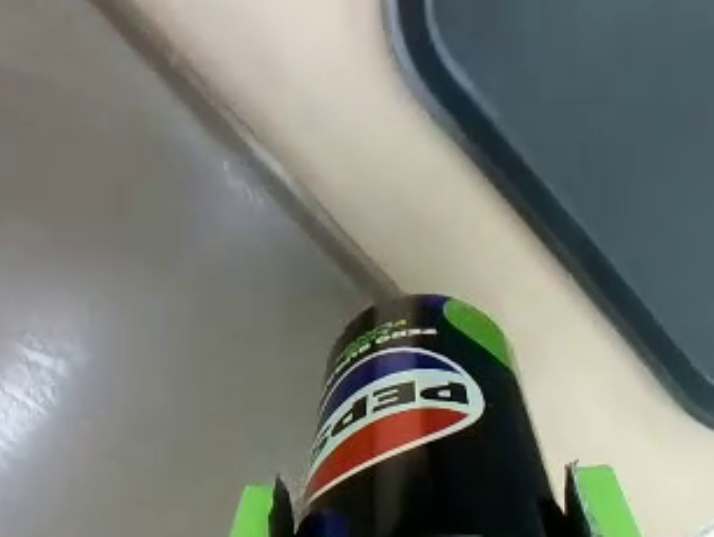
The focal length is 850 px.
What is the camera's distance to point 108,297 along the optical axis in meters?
0.328

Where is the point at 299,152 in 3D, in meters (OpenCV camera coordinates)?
(-0.021, -0.042, 0.306)

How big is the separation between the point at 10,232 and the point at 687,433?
0.948 feet

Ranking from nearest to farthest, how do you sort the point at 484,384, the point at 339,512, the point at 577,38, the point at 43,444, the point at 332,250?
the point at 339,512
the point at 484,384
the point at 577,38
the point at 332,250
the point at 43,444

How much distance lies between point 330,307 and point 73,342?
10.9 centimetres

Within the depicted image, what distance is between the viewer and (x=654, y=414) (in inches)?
12.89

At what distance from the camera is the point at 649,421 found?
0.328 m

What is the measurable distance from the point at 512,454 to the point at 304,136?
0.616 ft

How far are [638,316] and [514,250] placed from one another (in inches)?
2.15

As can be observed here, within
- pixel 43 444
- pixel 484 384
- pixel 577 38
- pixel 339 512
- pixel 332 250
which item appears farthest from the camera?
pixel 43 444

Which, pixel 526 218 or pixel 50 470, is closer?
pixel 526 218

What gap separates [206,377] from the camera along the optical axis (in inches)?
13.25

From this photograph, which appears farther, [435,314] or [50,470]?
[50,470]

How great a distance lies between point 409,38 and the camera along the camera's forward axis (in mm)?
284

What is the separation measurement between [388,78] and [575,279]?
10.1 cm

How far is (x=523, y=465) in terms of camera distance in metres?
0.139

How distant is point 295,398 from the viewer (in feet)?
1.101

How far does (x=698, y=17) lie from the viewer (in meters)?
0.275

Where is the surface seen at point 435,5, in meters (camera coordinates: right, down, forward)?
(0.027, -0.091, 0.283)

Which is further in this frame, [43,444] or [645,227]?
[43,444]

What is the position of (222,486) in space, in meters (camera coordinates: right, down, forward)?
(-0.058, 0.094, 0.354)

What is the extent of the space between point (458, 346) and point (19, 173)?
0.215 meters

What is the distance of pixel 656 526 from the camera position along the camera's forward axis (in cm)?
34.4
